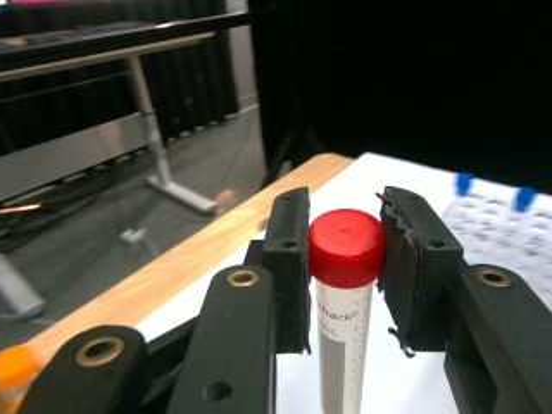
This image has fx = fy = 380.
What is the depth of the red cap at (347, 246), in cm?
9.3
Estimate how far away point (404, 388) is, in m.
0.308
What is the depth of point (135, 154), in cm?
222.1
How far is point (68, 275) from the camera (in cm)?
136.4
